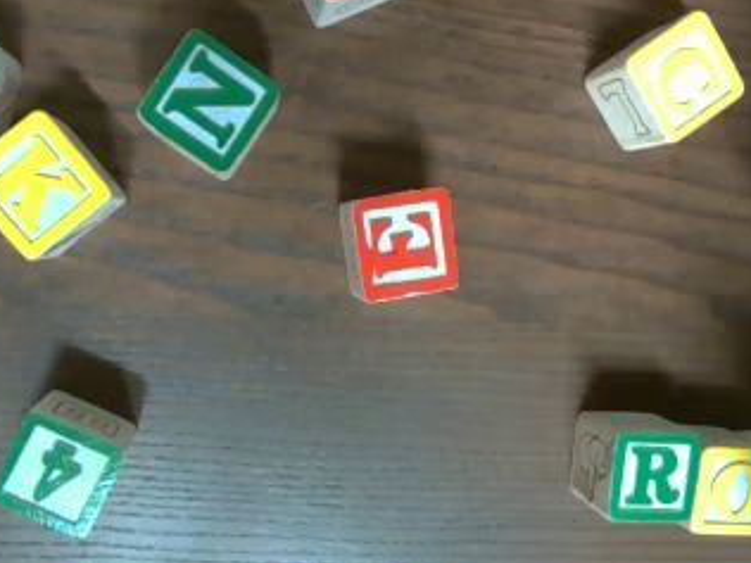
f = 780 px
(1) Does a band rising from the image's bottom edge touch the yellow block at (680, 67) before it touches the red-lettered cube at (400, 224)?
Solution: No
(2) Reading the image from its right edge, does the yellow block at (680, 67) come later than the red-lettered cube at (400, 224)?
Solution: No
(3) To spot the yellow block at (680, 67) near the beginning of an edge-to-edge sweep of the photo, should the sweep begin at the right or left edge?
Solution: Right
